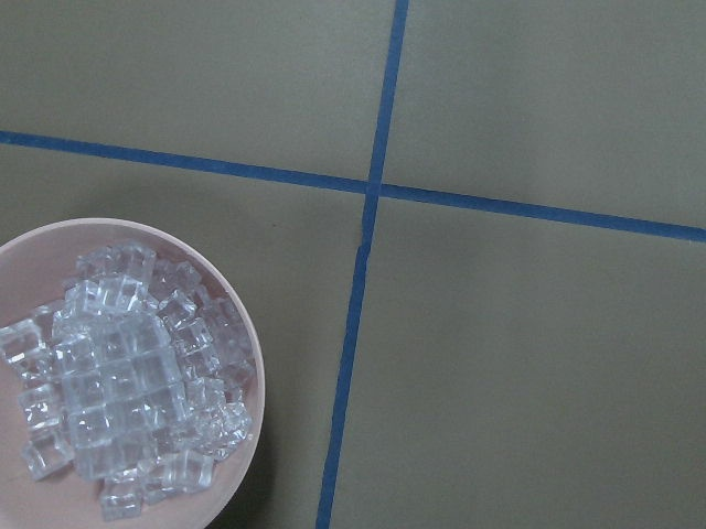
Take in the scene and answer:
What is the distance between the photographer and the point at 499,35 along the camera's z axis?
39.9 centimetres

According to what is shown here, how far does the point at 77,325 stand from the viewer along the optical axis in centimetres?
32.9

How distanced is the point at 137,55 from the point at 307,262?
0.214m

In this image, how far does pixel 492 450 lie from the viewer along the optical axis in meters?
0.381

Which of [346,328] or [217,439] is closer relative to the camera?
[217,439]

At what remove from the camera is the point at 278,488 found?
0.382m

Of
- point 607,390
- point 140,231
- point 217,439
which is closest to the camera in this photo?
point 140,231

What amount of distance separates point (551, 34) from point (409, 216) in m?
0.181

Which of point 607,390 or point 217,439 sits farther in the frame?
point 607,390

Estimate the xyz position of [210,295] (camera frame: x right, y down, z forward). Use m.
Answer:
(-0.099, 0.023, 0.350)

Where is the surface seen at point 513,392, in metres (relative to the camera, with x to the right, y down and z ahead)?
(0.119, 0.098, 0.383)

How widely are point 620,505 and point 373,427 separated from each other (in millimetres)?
191

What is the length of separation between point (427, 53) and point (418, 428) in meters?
0.289

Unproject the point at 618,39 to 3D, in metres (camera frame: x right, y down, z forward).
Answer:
(0.206, -0.175, 0.396)

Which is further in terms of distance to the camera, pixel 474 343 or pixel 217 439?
pixel 474 343

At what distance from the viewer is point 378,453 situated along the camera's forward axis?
382 millimetres

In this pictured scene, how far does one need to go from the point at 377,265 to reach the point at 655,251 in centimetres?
21.1

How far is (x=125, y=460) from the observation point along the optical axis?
0.330 m

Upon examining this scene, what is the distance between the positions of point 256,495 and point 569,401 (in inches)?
9.64

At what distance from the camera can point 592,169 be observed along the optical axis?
1.283 ft

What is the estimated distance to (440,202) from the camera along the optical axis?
15.44 inches

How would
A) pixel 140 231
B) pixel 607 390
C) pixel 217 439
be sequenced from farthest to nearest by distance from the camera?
pixel 607 390
pixel 217 439
pixel 140 231

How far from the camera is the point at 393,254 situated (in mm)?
391
